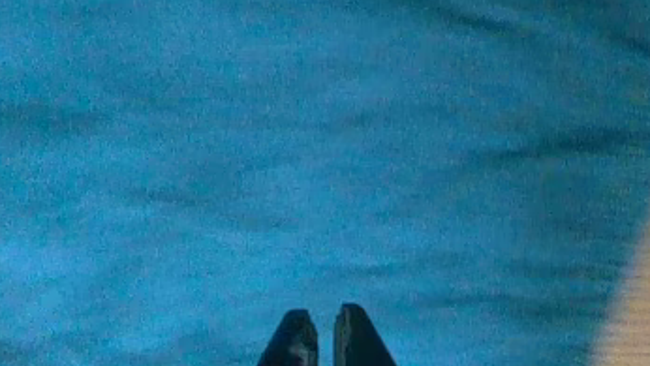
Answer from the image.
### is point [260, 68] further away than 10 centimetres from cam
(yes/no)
yes

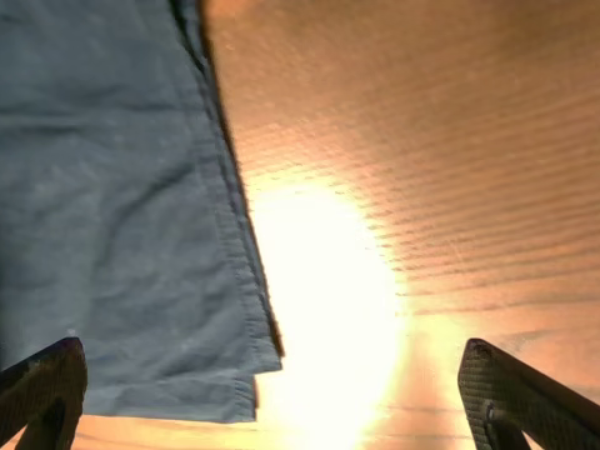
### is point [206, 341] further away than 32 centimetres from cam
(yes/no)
no

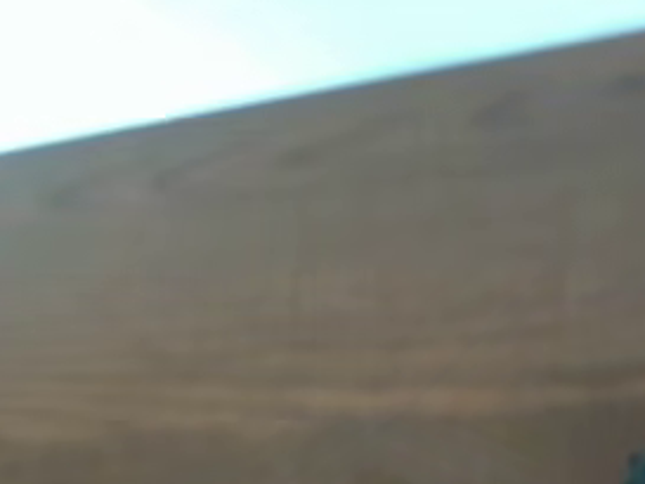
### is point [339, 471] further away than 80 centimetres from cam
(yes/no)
no

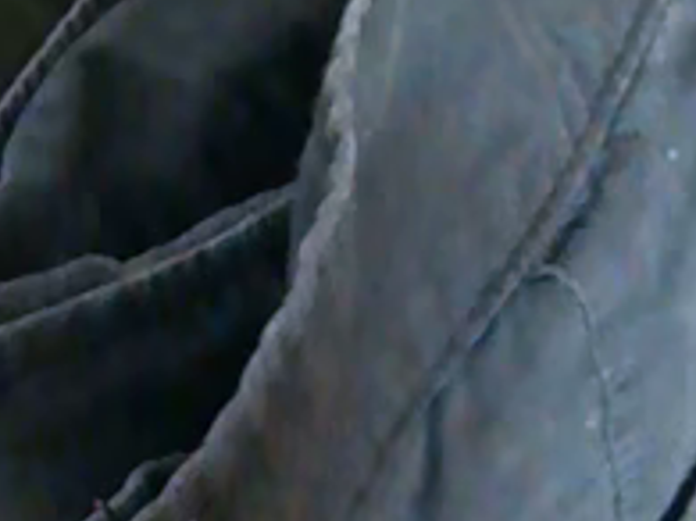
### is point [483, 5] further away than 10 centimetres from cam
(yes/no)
yes

